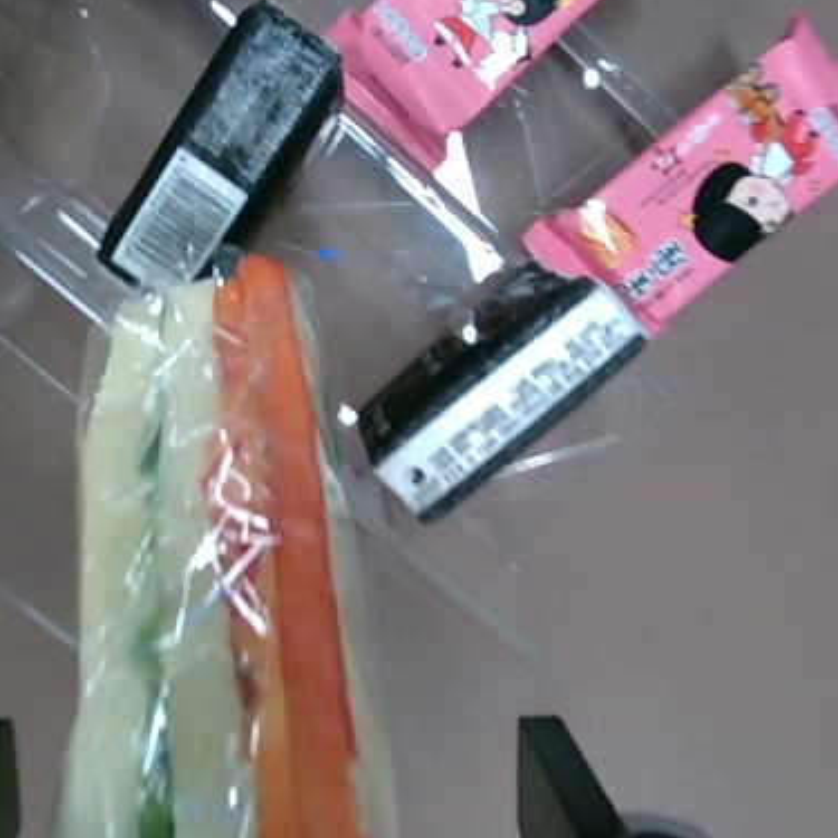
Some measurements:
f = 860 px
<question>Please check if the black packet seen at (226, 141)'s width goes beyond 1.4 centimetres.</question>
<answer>Yep</answer>
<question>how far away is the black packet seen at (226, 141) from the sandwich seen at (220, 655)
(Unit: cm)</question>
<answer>12.1 centimetres</answer>
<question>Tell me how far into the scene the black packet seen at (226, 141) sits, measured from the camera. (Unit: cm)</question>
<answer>20.3 centimetres</answer>
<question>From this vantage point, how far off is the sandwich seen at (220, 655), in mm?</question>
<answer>147 millimetres</answer>
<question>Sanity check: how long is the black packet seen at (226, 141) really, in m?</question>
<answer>0.072 metres</answer>
